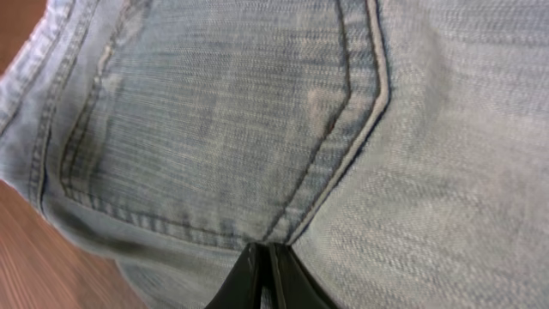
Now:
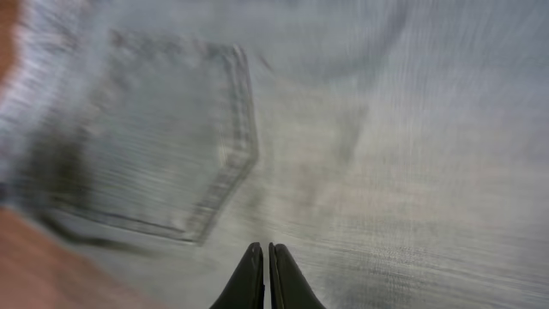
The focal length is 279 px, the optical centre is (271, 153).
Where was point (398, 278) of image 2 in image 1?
out of view
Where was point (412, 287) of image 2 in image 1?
out of view
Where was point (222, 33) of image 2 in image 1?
out of view
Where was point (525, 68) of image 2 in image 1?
out of view
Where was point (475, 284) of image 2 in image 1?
out of view
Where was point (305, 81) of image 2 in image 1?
out of view
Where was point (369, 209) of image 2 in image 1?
out of view
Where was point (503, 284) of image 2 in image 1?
out of view
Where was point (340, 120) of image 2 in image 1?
out of view
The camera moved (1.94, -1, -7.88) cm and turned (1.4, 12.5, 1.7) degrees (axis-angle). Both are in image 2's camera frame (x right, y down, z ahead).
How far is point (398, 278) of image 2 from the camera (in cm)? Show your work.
Match in image 1: out of view, so can't triangulate
Estimated depth ≈ 14.2 cm
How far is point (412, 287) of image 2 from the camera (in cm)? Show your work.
Match in image 1: out of view, so can't triangulate
Estimated depth ≈ 13.9 cm
